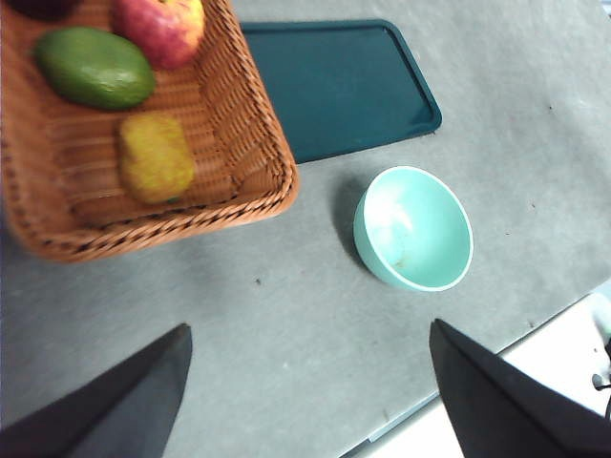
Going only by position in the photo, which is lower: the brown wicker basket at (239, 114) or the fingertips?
the fingertips
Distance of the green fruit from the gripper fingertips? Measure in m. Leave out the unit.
0.28
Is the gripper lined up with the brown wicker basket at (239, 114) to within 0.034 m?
no
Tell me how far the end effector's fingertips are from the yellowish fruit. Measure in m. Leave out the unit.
0.23
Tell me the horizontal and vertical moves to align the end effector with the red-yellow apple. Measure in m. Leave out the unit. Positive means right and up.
[-0.12, 0.10]
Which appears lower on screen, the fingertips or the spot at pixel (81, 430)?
the spot at pixel (81, 430)
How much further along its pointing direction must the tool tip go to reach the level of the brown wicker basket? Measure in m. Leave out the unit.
0.28
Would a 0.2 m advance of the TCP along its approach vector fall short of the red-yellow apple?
yes
